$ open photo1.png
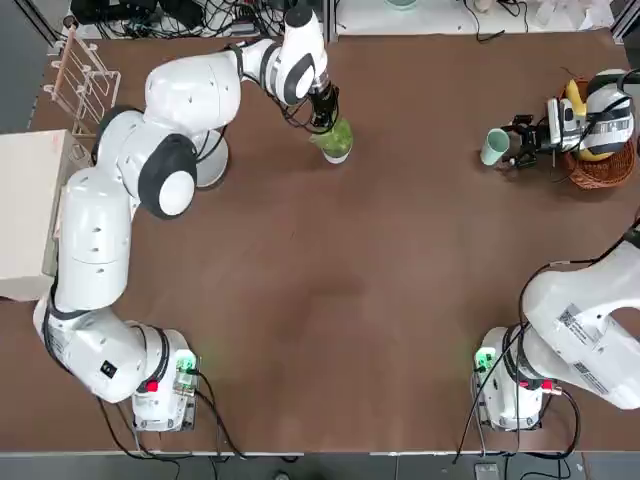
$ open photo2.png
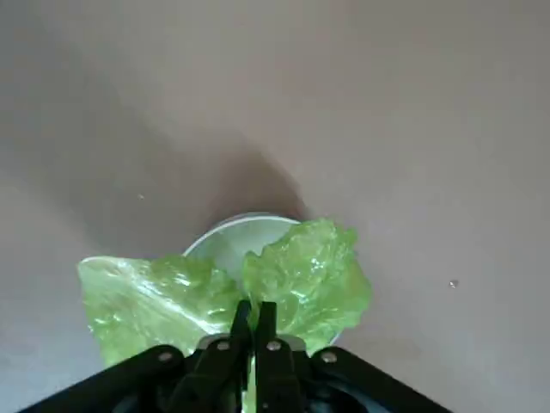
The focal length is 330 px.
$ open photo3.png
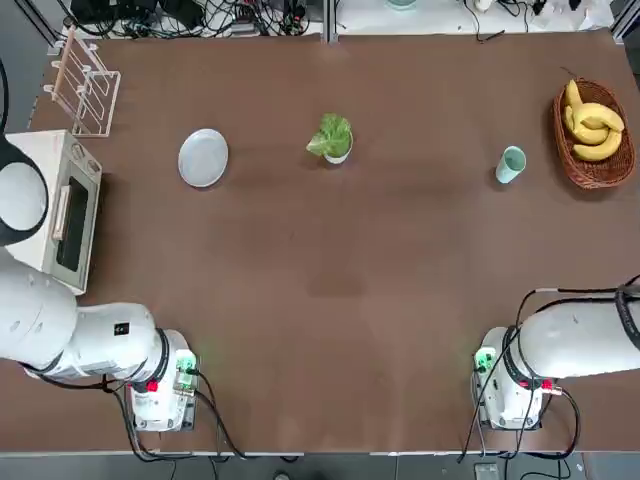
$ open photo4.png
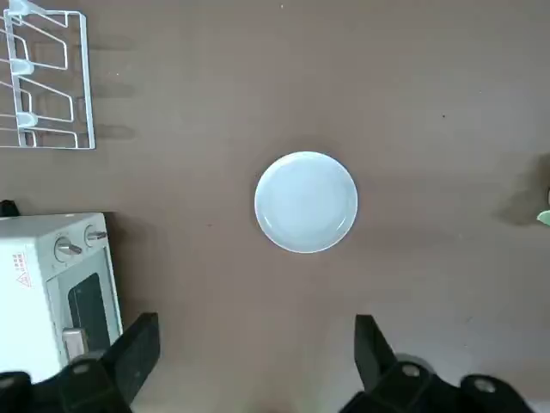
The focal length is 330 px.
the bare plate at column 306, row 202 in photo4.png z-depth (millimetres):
608
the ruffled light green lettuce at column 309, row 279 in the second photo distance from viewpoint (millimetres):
154
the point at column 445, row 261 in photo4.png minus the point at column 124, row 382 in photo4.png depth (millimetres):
520
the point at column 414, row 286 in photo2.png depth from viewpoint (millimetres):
277
